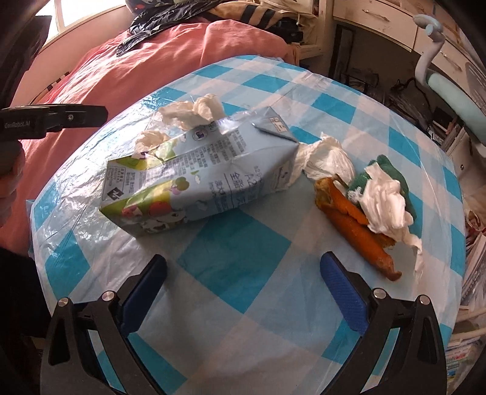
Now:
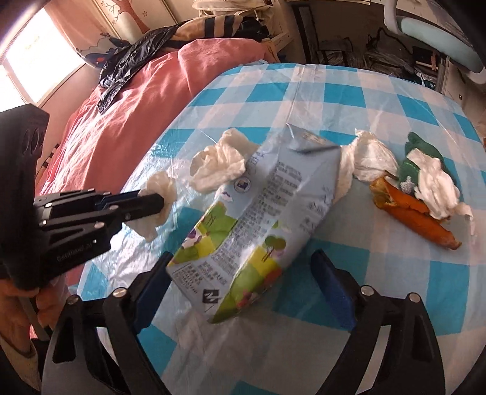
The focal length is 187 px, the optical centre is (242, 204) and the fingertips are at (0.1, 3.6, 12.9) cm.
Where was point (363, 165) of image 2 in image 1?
[316, 166]
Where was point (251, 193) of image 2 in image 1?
[200, 143]
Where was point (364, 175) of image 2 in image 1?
[313, 175]
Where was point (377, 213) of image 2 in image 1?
[314, 211]
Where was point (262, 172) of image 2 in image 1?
[219, 132]
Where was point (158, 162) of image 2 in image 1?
[143, 111]
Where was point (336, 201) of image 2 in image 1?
[279, 189]
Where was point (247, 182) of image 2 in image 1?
[204, 134]
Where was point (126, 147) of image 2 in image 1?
[123, 90]
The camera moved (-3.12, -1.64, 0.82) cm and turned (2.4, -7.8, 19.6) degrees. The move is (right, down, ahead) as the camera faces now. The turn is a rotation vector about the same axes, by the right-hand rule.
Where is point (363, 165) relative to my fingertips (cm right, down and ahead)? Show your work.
Match in image 1: (316, 166)
Lens distortion: too large to triangulate
Depth ≈ 12.3 cm
Right of the camera ≈ 9.4 cm
Down from the camera ≈ -3.0 cm
From the fingertips = (right, down, depth) - fingertips = (9.4, -3.0, 12.3) - (0.1, 3.6, 12.9) = (9.3, -6.6, -0.6) cm
Between the fingers? no
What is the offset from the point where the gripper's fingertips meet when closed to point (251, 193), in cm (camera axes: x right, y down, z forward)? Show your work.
Match in image 1: (200, 143)
Lens distortion: too large to triangulate
Depth ≈ 11.0 cm
Right of the camera = (x - centre x) * depth / focal length = (251 - 242) * 11.0 / 187 = 0.5 cm
Down from the camera = (y - centre y) * depth / focal length = (193 - 204) * 11.0 / 187 = -0.6 cm
From the fingertips = (right, down, depth) - fingertips = (0.5, -0.6, 11.0) - (0.1, 3.6, 12.9) = (0.4, -4.2, -1.9) cm
Between the fingers? no
